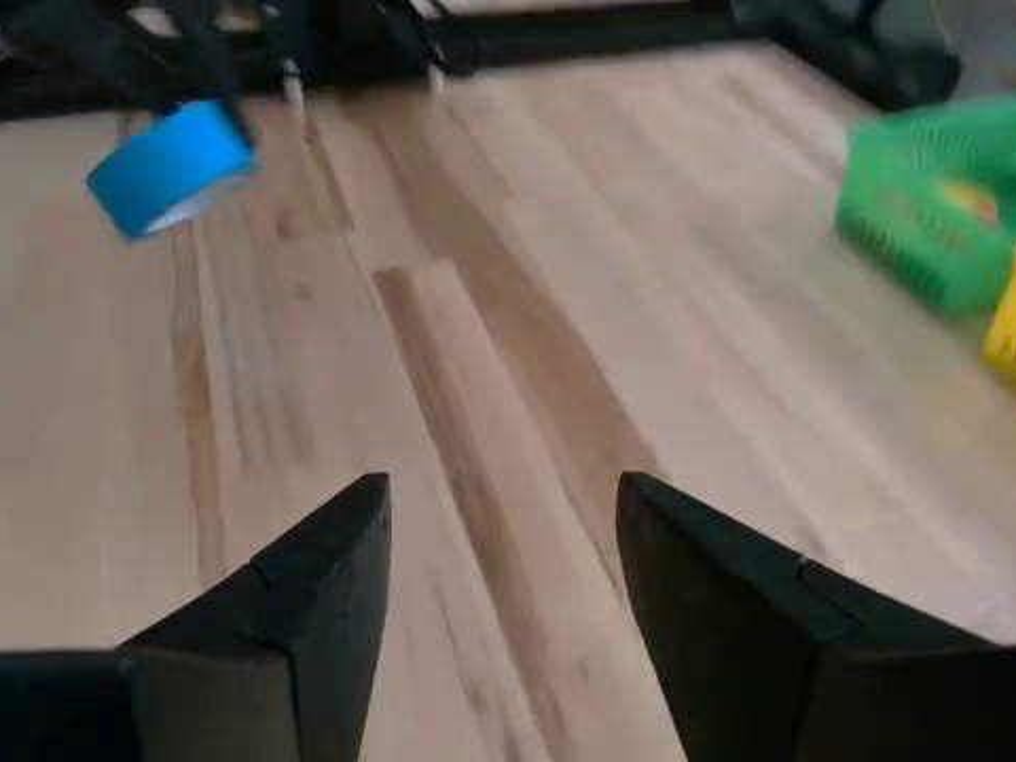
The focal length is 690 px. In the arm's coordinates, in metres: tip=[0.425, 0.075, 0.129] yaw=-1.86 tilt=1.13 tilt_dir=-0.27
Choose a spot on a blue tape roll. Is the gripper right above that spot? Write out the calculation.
Blue tape roll: pixel (161, 176)
Going straight down, the gripper lands at: (500, 758)
Error right in the picture ≈ -0.118 m
Error up in the picture ≈ 0.166 m
Picture right, in the arm's axes = (cos(yaw), sin(yaw)) = (cos(-1.86), sin(-1.86)) = (-0.285, -0.958)
Picture up, in the arm's axes = (-sin(yaw), cos(yaw)) = (0.958, -0.285)
Move = error right × picture right + error up × picture up = -0.118 × (-0.285, -0.958) + 0.166 × (0.958, -0.285) = (0.193, 0.066) m
Goal = tip + move = (0.425, 0.075) + (0.193, 0.066) = (0.618, 0.141) m
Distance to move = √(0.193² + 0.066²) = 0.204 m
Lined up (within 0.02 m)? 0.204 ≥ 0.02, so no
